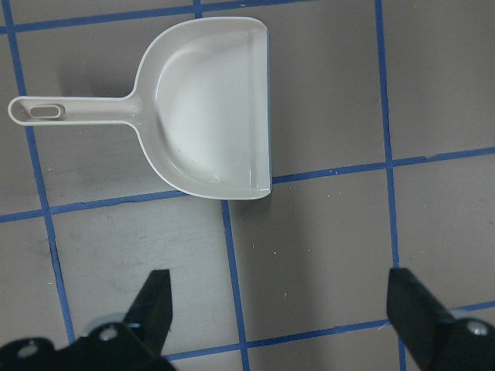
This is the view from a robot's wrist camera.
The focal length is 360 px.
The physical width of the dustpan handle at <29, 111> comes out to 2.9 cm.
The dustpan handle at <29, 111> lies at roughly 39.3 cm from the camera.
